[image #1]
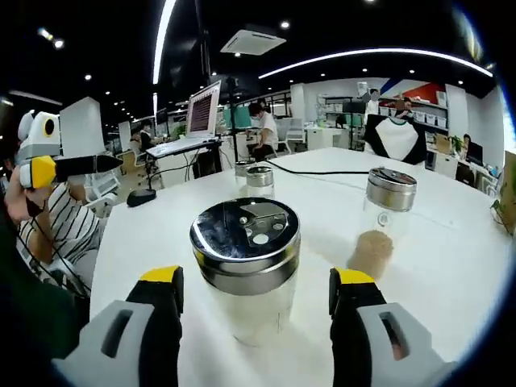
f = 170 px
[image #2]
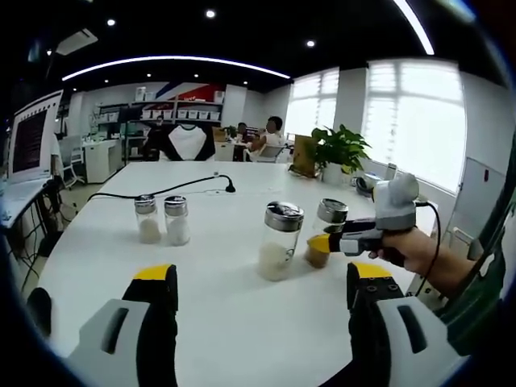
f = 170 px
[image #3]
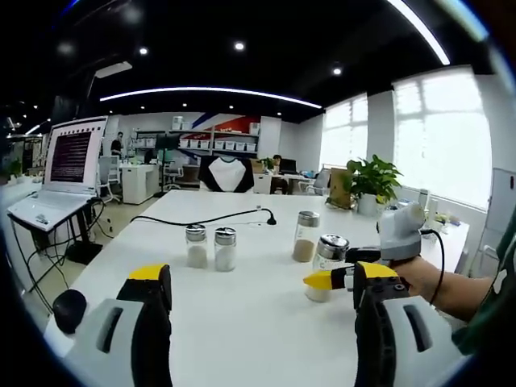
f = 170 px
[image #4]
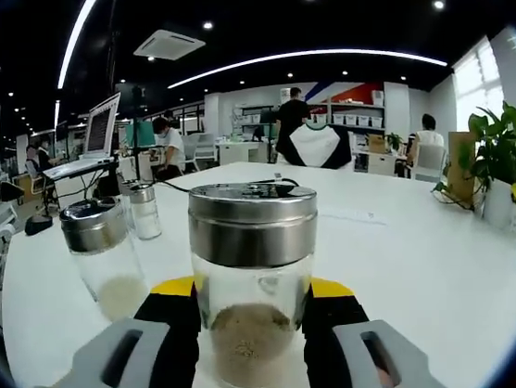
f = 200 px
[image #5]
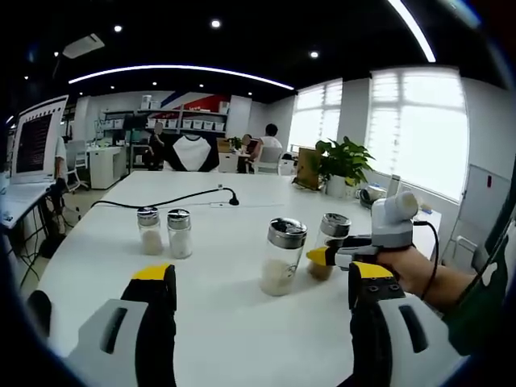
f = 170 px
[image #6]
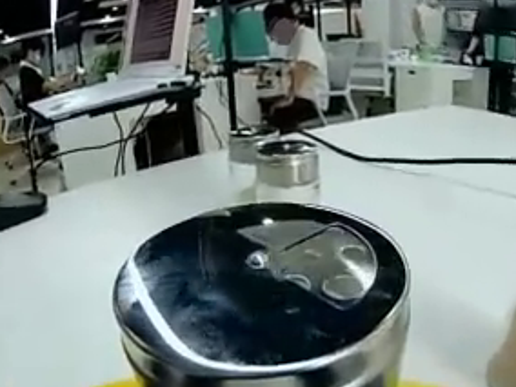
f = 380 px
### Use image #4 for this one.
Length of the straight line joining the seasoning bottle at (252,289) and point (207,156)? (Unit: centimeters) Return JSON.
{"answer_cm": 357.5}

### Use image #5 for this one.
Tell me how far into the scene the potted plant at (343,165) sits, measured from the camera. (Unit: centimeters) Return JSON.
{"answer_cm": 86.9}

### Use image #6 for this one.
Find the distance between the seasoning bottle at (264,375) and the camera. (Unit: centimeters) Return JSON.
{"answer_cm": 4.8}

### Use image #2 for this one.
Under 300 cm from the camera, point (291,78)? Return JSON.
{"answer": false}

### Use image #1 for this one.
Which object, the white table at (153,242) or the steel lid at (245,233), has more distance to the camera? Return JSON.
{"answer": "white table"}

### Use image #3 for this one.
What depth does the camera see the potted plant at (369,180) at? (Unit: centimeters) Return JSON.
{"answer_cm": 81.9}

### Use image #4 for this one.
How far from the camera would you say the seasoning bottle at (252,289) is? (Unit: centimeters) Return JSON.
{"answer_cm": 6.5}

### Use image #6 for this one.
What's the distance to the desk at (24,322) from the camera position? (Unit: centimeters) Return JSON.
{"answer_cm": 23.1}

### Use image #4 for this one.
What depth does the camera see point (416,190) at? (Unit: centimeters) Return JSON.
{"answer_cm": 56.1}

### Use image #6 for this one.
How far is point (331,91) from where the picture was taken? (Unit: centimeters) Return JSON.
{"answer_cm": 237.6}

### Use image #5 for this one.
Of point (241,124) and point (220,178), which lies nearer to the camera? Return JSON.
{"answer": "point (220,178)"}

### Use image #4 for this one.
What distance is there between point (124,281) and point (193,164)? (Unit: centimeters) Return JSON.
{"answer_cm": 255.0}

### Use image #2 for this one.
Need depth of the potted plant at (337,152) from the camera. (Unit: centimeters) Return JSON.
{"answer_cm": 87.3}

